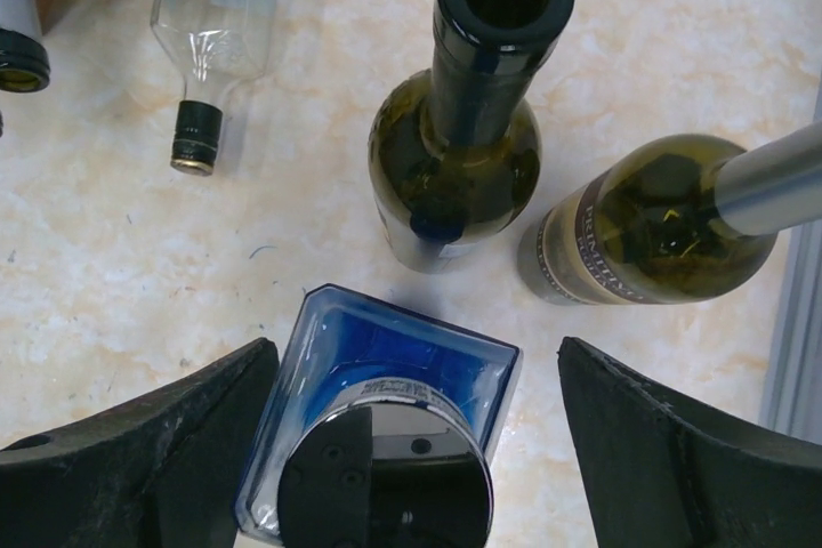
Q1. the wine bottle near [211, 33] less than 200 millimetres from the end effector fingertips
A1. No

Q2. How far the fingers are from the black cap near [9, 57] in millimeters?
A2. 239 millimetres

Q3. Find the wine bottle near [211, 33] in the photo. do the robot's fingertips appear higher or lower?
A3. Lower

